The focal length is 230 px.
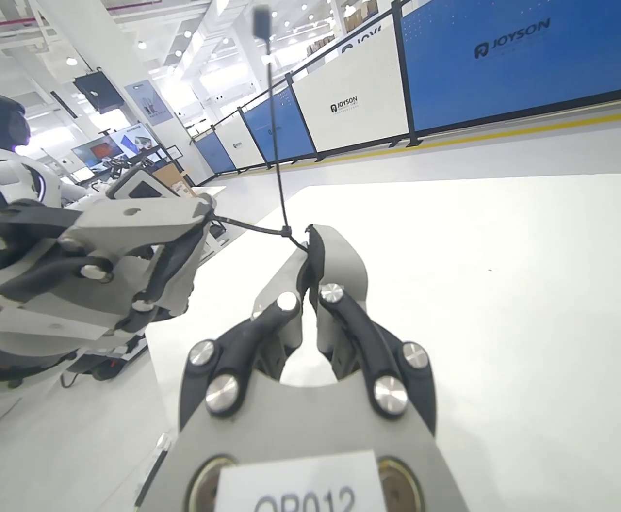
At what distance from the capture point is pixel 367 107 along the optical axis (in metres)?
2.376

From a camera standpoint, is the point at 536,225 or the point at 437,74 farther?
the point at 437,74

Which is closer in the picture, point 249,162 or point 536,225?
point 536,225

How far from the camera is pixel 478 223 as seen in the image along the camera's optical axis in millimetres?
324

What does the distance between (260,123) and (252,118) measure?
189mm

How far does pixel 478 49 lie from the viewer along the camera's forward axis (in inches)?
63.47

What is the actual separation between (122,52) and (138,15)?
96.4 centimetres

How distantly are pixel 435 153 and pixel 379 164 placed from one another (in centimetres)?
50.9

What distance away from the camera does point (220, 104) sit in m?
5.037

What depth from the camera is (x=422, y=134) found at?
7.274ft

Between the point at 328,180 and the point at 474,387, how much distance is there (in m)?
2.422

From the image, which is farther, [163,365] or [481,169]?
[481,169]

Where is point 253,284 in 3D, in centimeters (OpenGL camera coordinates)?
(-11.6, -7.7, -42.8)

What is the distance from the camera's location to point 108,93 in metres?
3.868

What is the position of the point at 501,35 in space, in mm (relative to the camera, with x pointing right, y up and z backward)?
(1289, 1448, -1497)

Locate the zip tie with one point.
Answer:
[275, 144]

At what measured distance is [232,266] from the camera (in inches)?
20.21

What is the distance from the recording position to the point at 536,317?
0.674 ft
